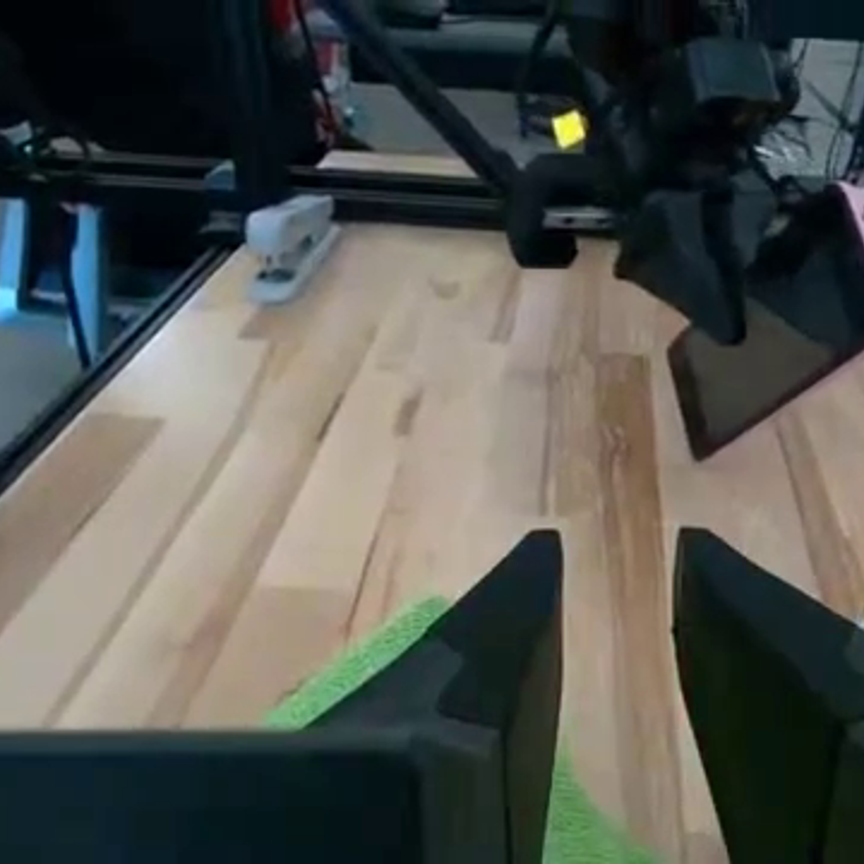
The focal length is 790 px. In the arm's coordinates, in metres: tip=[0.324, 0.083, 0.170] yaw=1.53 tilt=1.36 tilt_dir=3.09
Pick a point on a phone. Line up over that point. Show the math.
Phone: pixel (819, 274)
Where the gripper would land: below the image
Error right in the image: about 0.103 m
Error up in the image: about 0.224 m
Image right, in the arm's axes = (cos(yaw), sin(yaw)) = (cos(1.53), sin(1.53)) = (0.041, 0.999)
Image up, in the arm's axes = (-sin(yaw), cos(yaw)) = (-0.999, 0.041)
Move = error right * image right + error up * image up = 0.103 * (0.041, 0.999) + 0.224 * (-0.999, 0.041) = (-0.220, 0.112) m
New position = tip + move = (0.324, 0.083) + (-0.220, 0.112) = (0.104, 0.195) m
Length of the move = sqrt((-0.220)^2 + 0.112^2) = 0.247 m
Lined up before moving (within 0.02 m)? 0.247 >= 0.02, so no
